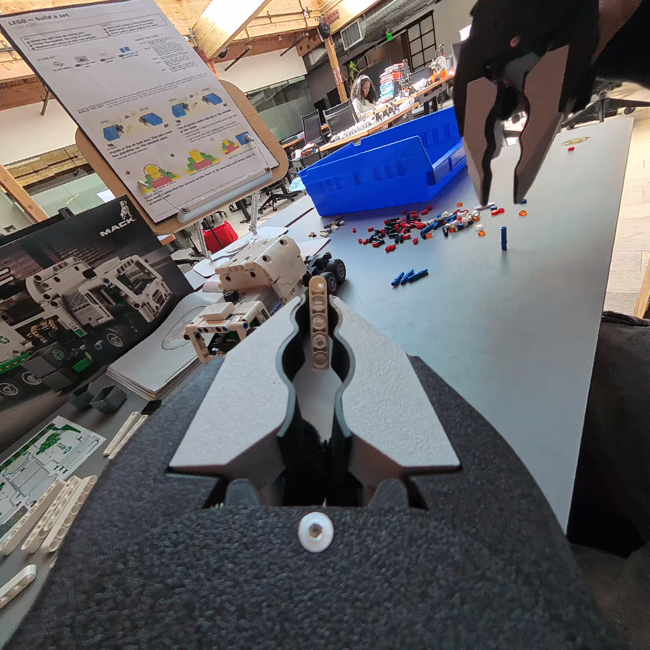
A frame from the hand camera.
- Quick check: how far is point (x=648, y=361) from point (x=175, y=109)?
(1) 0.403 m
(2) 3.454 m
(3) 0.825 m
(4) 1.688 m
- (3)
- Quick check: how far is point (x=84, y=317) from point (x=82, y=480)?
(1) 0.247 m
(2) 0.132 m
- (1)
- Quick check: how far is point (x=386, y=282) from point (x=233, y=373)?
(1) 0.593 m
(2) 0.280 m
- (2)
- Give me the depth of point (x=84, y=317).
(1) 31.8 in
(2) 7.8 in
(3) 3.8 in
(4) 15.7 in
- (4)
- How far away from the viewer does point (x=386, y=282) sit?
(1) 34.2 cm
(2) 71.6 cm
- (1)
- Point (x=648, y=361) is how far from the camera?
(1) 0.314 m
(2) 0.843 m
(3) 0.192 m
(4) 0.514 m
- (1)
